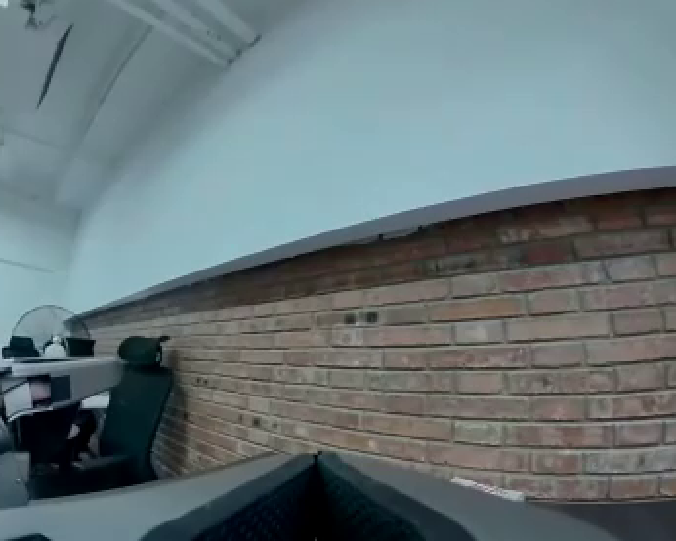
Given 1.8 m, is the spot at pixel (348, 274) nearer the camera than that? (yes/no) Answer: yes
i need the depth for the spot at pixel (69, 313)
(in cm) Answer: about 257 cm
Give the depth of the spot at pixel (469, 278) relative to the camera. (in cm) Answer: about 70 cm
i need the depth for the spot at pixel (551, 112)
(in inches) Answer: about 22 in
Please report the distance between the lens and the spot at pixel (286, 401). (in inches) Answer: about 35 in
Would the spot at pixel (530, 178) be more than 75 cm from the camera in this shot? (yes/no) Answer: no
